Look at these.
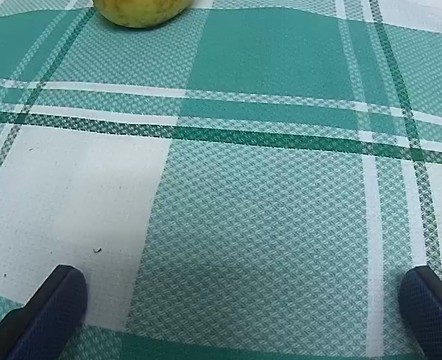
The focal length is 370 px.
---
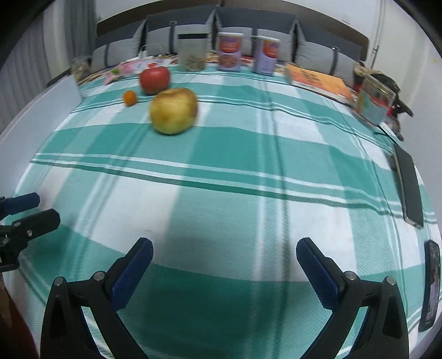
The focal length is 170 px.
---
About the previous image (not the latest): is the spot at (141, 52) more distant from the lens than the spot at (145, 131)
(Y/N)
Y
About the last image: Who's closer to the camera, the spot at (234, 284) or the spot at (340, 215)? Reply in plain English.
That would be the spot at (234, 284).
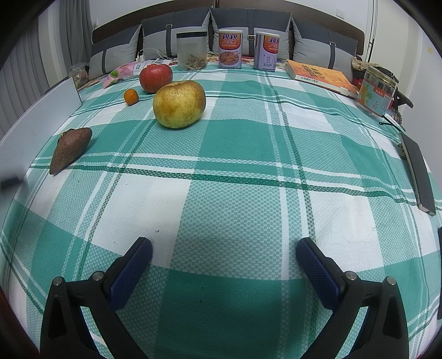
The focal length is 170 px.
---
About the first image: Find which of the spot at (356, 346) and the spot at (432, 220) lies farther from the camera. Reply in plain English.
The more distant is the spot at (432, 220).
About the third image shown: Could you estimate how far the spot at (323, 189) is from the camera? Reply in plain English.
Depth: 0.14 m.
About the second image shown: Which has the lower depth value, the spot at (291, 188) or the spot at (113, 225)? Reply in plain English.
The spot at (113, 225) is the nearer one.
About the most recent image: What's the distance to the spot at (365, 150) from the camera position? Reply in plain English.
It's 0.18 m away.
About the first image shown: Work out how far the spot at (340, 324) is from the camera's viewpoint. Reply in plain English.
Close to 0.10 m.
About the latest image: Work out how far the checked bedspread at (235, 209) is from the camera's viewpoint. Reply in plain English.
It's 0.13 m away.
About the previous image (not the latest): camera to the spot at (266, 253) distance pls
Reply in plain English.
Roughly 0.12 m from the viewpoint.
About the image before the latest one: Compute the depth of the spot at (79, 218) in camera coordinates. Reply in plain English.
Somewhere near 0.13 m.
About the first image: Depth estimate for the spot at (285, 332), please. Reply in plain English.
It's about 0.10 m away.
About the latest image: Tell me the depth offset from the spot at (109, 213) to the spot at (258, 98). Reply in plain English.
Estimated 0.13 m.
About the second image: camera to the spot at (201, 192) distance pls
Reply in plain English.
Somewhere near 0.16 m.
